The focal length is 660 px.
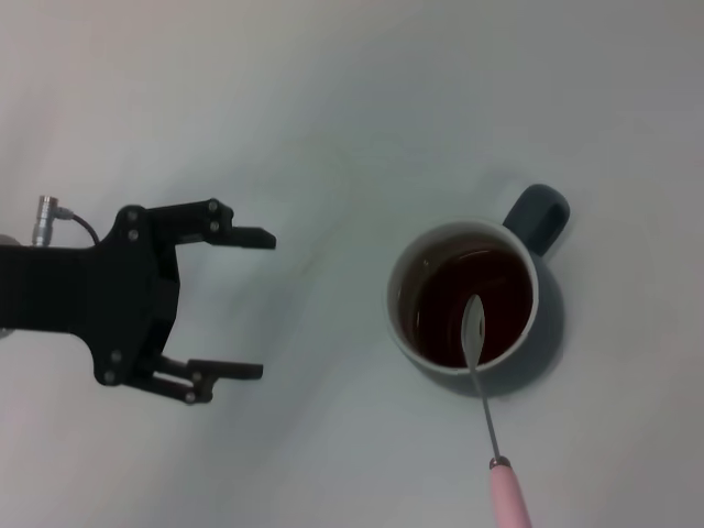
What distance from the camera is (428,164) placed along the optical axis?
0.445m

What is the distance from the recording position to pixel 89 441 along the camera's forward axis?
48.5 centimetres

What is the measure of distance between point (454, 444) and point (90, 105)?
0.410 m

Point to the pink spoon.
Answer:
[508,495]

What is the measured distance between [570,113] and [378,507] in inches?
10.58

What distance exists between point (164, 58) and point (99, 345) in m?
0.314

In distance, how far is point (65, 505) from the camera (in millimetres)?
478

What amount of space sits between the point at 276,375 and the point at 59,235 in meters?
0.232

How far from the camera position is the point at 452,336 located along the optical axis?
1.285 ft

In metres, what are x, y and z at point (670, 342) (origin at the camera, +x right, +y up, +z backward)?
(0.170, -0.042, -0.368)

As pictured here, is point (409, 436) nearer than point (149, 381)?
No

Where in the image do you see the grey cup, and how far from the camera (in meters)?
[468,297], 0.392 meters

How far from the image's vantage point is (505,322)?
15.20 inches

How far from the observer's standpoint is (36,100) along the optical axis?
59.2 cm

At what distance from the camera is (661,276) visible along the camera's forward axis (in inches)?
14.87

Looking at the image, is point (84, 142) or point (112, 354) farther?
point (84, 142)

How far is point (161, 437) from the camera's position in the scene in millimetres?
465

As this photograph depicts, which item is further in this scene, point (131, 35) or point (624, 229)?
point (131, 35)

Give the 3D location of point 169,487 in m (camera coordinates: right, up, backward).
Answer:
(-0.128, -0.150, -0.453)
